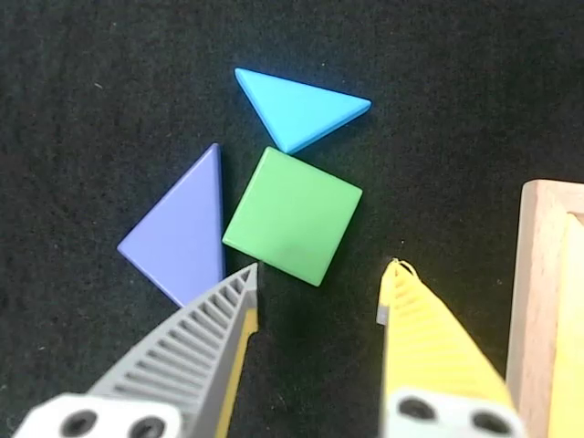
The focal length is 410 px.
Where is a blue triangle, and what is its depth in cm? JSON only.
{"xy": [298, 113], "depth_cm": 13.6}
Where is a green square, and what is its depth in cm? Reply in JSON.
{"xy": [295, 210], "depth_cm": 13.2}
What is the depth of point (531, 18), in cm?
14.6
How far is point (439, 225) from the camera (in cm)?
14.1
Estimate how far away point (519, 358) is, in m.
0.132
